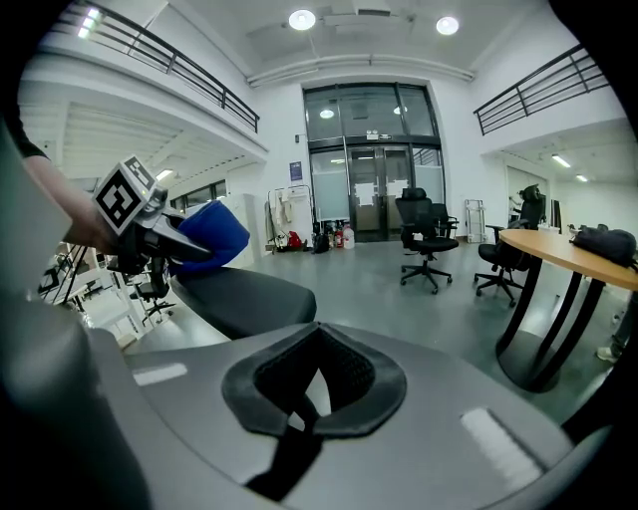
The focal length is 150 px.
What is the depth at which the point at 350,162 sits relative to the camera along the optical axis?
10.763 ft

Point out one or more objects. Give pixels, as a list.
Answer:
- glass doors (374, 178)
- round wooden counter (564, 249)
- dark bag (603, 238)

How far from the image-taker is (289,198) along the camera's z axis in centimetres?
325.9

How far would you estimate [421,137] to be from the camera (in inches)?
108.79

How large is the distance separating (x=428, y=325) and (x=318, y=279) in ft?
4.457

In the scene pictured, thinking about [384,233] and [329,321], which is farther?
[384,233]

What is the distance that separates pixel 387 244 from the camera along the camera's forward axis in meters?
3.243

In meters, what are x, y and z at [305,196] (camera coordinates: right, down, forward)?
(-0.318, -1.168, 3.272)

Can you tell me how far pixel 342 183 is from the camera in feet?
11.268

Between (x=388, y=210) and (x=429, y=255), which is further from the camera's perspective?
(x=388, y=210)

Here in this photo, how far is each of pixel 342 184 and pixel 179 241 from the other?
12.095 feet

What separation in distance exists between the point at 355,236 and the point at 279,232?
184.3 cm

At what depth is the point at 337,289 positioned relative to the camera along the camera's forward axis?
1675mm

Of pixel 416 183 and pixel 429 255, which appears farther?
pixel 416 183

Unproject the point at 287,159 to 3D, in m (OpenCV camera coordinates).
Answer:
(-0.748, -2.073, 3.183)

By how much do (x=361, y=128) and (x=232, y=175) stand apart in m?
3.484

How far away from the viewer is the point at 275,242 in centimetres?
348.1

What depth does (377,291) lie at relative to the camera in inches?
59.48
